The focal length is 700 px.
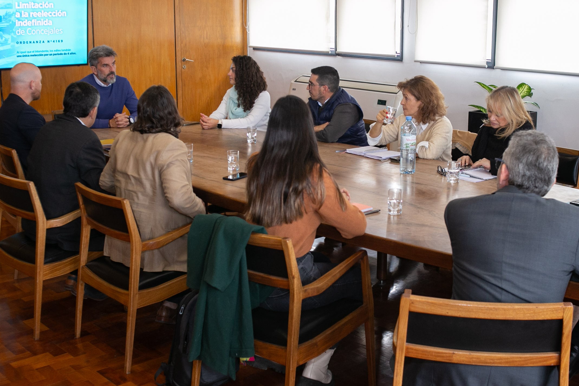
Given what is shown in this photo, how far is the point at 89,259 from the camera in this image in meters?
3.80

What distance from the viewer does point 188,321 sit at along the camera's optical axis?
3056 mm

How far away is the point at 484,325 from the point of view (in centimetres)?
205

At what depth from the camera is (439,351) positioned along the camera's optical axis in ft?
6.78

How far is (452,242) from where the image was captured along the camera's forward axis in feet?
7.54

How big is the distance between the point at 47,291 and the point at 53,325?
54 cm

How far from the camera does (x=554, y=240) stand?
2.13 m

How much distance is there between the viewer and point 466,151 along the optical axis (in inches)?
186

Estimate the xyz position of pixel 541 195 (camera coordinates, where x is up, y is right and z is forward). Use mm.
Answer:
(-9, 836, 2290)

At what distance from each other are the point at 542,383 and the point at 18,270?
10.2ft

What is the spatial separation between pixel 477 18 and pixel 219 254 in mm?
4995

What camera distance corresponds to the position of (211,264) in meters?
2.73

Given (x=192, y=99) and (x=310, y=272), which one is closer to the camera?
(x=310, y=272)

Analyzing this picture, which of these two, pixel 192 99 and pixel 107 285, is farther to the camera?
pixel 192 99

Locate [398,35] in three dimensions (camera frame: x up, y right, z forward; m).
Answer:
(1.71, 1.18, 7.53)

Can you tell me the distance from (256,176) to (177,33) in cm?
618

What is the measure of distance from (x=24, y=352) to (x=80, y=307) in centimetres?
34

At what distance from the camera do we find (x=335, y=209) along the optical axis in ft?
9.24

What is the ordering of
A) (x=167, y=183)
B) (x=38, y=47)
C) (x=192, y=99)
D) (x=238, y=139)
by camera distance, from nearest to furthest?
1. (x=167, y=183)
2. (x=238, y=139)
3. (x=38, y=47)
4. (x=192, y=99)

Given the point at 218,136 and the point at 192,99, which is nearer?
the point at 218,136

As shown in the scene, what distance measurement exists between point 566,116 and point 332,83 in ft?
7.93

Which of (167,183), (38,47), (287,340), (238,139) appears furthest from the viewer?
(38,47)

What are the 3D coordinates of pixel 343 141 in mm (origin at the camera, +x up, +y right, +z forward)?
(386, 410, 5262)
